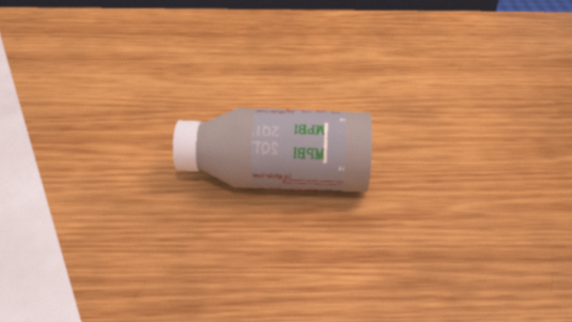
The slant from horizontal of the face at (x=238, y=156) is 62°.
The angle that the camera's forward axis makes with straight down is 49°.
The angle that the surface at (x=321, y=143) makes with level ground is 41°.
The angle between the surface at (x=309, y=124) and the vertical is 79°.
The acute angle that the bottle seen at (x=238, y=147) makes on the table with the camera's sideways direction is 3°.
